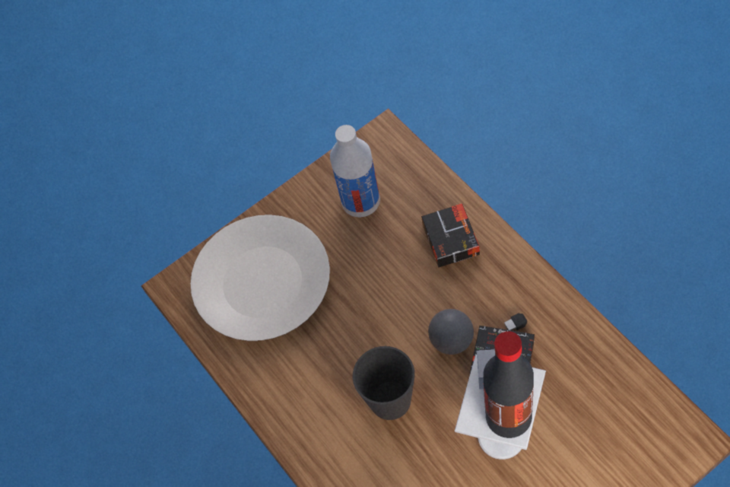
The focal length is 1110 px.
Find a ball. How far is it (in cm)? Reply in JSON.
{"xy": [451, 331], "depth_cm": 159.5}
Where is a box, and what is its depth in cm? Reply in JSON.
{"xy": [450, 235], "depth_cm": 171.1}
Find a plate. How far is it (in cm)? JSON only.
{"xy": [260, 278], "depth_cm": 174.3}
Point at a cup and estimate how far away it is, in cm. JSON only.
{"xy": [385, 381], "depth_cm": 163.1}
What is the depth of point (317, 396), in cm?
164.0
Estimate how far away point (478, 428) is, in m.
1.435
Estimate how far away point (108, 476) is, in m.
2.406
